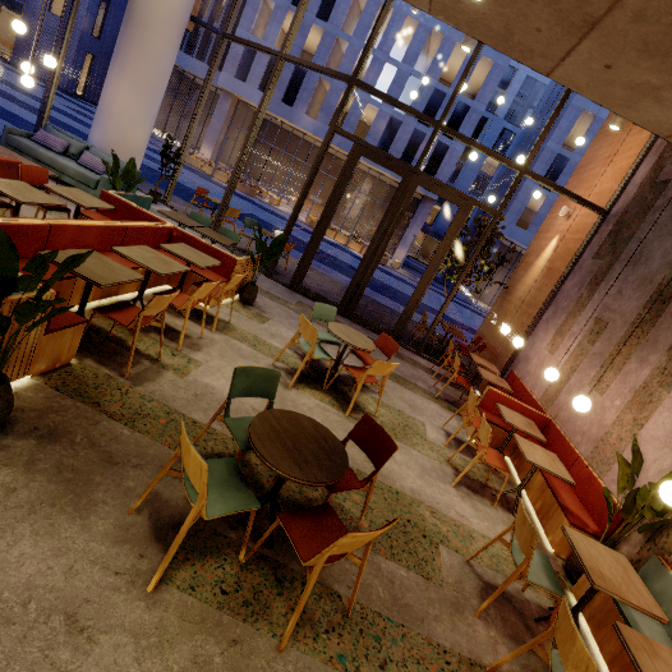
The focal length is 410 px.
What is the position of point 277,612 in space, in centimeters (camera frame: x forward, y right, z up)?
(261, -35, -171)

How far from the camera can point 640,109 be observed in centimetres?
406

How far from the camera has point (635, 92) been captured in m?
3.84

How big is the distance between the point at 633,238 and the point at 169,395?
25.4 feet

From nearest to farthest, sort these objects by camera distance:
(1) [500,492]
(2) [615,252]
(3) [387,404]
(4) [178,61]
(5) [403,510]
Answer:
(5) [403,510], (1) [500,492], (3) [387,404], (2) [615,252], (4) [178,61]

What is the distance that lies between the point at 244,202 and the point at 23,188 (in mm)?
20189

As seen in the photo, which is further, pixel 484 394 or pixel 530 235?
pixel 530 235

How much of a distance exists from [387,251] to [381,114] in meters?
13.1

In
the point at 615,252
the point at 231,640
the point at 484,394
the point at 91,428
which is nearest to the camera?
the point at 231,640

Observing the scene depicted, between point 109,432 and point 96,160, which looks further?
point 96,160

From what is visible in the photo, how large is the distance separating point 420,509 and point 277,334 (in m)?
3.63

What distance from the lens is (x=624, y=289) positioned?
6407mm

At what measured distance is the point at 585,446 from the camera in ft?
18.2

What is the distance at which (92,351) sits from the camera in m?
4.16

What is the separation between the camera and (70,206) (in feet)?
25.7

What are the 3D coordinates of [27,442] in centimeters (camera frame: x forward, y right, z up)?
(293, -208, -72)

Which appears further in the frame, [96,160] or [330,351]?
[96,160]

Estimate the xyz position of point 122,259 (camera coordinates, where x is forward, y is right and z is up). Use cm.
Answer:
(539, -272, 98)

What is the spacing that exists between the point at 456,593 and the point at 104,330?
4.31 meters

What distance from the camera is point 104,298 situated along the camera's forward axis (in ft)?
16.8

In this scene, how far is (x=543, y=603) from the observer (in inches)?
147

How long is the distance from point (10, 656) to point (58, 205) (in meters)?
4.83

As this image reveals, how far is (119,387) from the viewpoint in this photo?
385 centimetres
